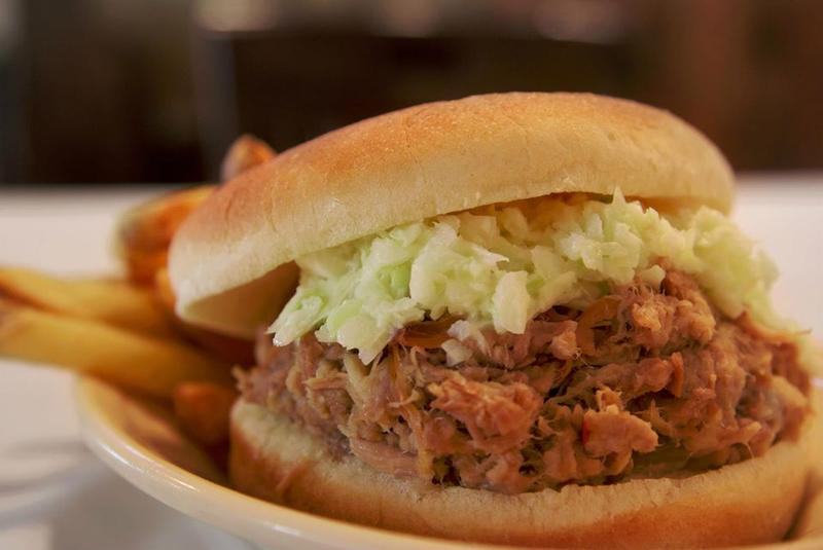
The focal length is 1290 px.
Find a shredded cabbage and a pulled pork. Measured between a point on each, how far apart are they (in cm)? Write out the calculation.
Shredded cabbage: at (516, 269), depth ≈ 24.5 cm
Pulled pork: at (549, 394), depth ≈ 24.2 cm
Difference across the image ≈ 2.4 cm
Depth difference = 24.5 − 24.2 = 0.3 cm
Distance = √(difference across the image² + depth difference²) = √(2.4² + 0.3²) = 2.4 cm
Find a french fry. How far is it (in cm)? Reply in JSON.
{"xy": [154, 230], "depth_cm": 34.5}
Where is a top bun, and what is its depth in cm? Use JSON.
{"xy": [424, 184], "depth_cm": 23.5}
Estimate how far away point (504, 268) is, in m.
0.24
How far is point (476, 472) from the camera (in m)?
0.24
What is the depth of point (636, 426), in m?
0.24
